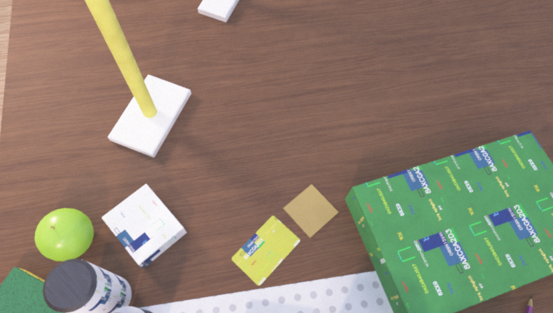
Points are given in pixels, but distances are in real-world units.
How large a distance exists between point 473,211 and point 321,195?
20.8 centimetres

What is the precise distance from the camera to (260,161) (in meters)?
0.62

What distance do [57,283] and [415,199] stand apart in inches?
17.28

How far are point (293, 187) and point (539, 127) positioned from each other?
1.395 ft

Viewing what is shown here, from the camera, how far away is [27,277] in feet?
1.68

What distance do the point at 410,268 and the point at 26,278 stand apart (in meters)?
0.49

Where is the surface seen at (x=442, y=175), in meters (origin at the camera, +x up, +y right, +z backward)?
(-0.026, 0.231, -0.563)

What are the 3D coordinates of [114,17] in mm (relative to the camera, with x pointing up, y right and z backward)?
(153, -178, -442)

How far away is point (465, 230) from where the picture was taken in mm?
531

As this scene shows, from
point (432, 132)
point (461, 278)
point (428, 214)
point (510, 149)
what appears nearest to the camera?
point (461, 278)

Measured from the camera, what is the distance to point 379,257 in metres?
0.53

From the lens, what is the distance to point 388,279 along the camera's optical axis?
51.8 cm

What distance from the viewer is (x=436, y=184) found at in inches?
21.91

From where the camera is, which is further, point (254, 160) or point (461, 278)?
point (254, 160)

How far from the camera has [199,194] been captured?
593 mm

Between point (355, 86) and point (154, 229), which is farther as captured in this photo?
point (355, 86)

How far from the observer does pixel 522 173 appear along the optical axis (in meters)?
0.57
